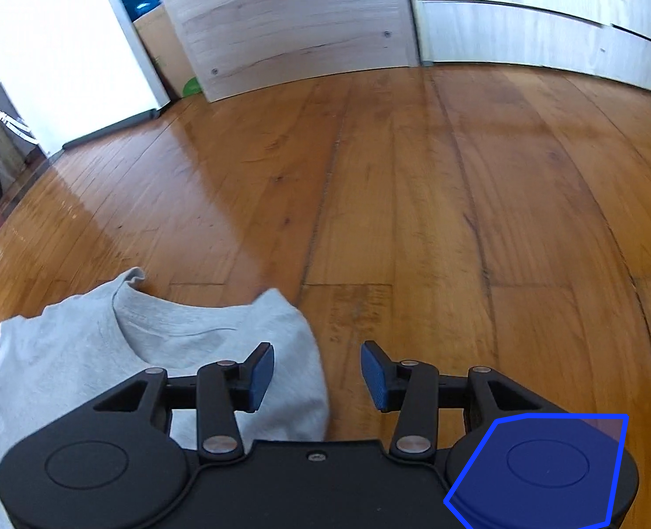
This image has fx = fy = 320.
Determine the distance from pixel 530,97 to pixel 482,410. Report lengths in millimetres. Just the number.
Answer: 591
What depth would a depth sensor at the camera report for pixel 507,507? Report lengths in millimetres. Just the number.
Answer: 36
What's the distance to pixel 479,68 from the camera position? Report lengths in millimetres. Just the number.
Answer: 529
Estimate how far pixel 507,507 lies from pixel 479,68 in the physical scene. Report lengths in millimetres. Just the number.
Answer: 716
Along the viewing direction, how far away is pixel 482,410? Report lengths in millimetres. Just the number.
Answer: 66
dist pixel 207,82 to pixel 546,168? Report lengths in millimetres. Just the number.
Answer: 703
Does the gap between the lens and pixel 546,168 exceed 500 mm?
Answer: No.
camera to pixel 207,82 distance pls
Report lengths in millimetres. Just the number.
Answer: 653
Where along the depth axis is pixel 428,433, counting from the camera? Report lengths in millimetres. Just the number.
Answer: 59
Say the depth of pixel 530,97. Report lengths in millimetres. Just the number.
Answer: 439
